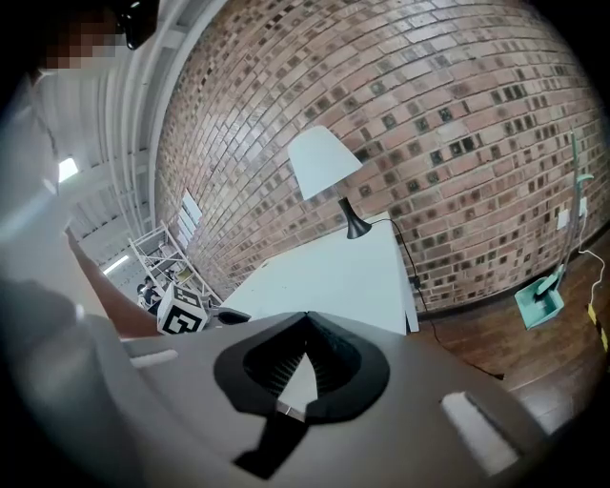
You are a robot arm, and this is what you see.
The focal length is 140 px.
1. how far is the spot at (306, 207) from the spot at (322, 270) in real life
Approx. 348mm
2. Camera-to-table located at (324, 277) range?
Approx. 379mm
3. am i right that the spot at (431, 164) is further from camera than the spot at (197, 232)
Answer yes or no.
No
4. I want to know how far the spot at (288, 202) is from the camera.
Approx. 687mm
